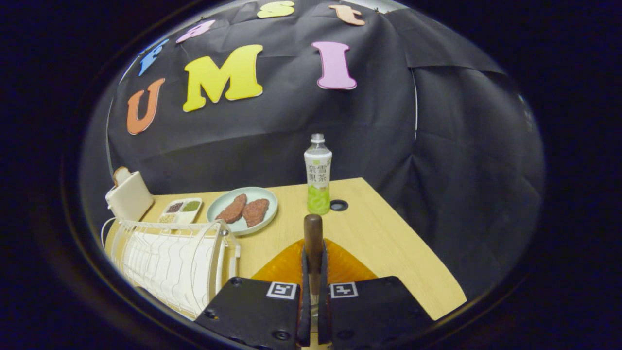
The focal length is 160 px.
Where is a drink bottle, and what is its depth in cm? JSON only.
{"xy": [317, 175], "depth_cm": 32.4}
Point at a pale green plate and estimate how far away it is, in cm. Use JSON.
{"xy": [221, 204], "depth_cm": 39.8}
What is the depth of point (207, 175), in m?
0.535
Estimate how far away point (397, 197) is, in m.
0.782
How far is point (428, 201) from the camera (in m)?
0.600
